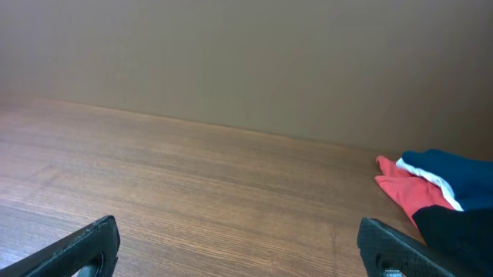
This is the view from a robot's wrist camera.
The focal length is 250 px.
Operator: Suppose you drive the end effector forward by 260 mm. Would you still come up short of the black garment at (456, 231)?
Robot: no
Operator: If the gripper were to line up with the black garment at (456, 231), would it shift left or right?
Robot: right
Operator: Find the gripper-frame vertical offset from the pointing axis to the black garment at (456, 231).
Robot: 169 mm down
